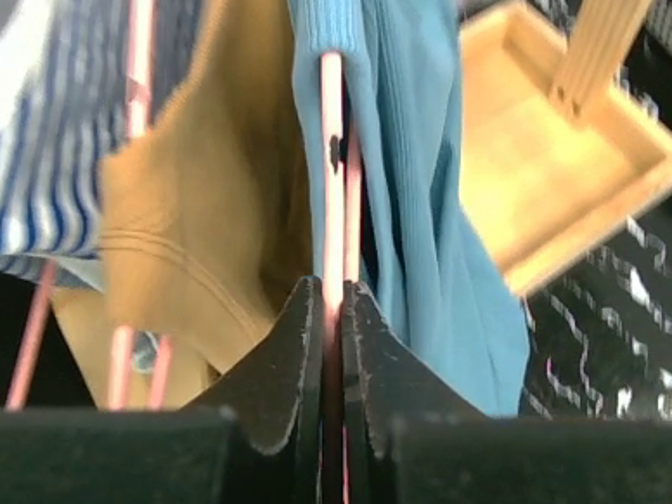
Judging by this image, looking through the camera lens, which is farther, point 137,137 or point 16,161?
point 16,161

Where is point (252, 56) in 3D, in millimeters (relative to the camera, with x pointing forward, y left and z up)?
(243, 31, 72)

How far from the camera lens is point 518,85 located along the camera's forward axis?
0.67 metres

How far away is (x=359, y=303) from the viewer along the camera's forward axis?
0.13 meters

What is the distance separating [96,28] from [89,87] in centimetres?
2.4

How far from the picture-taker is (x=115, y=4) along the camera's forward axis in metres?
0.25

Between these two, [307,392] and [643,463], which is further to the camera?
[307,392]

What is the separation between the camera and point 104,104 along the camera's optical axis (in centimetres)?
24.2

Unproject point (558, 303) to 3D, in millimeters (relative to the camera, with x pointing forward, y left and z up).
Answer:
(581, -192, -44)

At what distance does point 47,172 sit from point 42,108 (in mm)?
20

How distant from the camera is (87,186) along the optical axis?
0.22m

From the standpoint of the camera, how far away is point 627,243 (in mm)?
600

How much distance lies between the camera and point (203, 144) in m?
0.21

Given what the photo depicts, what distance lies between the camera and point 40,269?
0.792 feet

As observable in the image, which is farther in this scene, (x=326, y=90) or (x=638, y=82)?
(x=638, y=82)

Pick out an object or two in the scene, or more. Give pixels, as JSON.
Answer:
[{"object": "hanger", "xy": [331, 137]}]

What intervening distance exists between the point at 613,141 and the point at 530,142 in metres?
0.08
